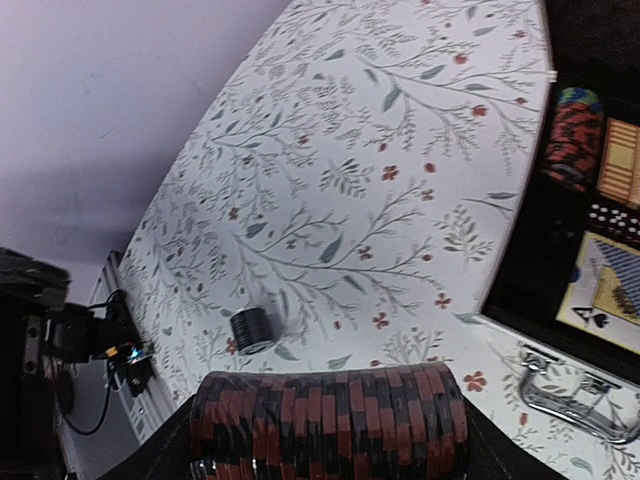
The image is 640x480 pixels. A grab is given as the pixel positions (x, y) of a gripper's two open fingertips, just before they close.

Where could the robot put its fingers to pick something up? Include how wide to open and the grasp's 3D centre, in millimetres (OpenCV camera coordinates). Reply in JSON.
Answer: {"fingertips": [[257, 367], [264, 298]], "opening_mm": 70, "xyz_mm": [-61, 95, 330]}

